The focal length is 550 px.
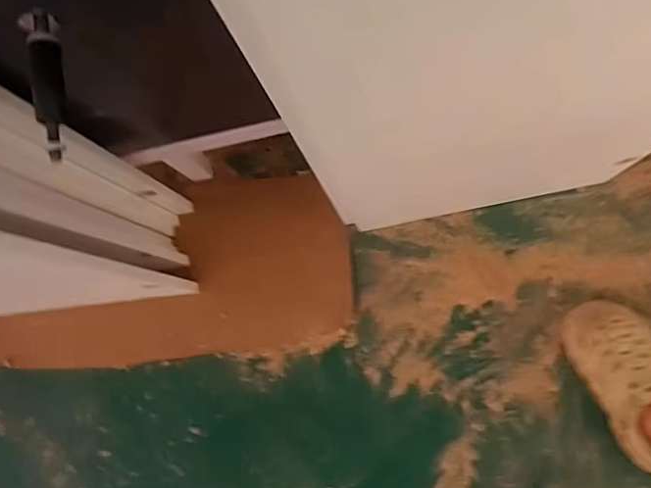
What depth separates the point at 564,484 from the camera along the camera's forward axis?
0.915 m

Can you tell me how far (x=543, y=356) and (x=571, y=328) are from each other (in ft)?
0.247

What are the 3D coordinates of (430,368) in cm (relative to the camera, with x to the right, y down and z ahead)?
(18.1, 21.5, 95.5)

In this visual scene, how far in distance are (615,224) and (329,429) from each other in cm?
60.2

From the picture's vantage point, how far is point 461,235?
969 millimetres

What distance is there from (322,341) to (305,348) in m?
0.033

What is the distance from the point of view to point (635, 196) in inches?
37.17

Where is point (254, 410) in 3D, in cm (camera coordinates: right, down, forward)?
(-12.9, 30.1, 98.9)

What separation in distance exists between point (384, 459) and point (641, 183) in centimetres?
64.1

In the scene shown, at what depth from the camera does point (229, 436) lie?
3.231 ft

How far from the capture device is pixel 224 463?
0.978 m

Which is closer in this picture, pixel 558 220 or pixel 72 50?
pixel 72 50

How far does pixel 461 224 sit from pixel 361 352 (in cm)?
28.5

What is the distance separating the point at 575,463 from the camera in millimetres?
918

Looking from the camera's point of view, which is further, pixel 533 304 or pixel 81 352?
pixel 81 352

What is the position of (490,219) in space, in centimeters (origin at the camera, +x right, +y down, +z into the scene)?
(28.7, -4.2, 96.7)

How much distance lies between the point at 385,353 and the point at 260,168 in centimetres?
43.4

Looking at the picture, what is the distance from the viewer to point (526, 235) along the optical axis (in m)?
0.958

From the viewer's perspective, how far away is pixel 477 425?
94.1 centimetres

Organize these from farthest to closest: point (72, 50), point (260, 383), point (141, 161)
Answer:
1. point (260, 383)
2. point (141, 161)
3. point (72, 50)

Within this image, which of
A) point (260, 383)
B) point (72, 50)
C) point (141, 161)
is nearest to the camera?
point (72, 50)

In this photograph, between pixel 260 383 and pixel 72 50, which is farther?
pixel 260 383

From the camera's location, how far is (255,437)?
3.235 ft
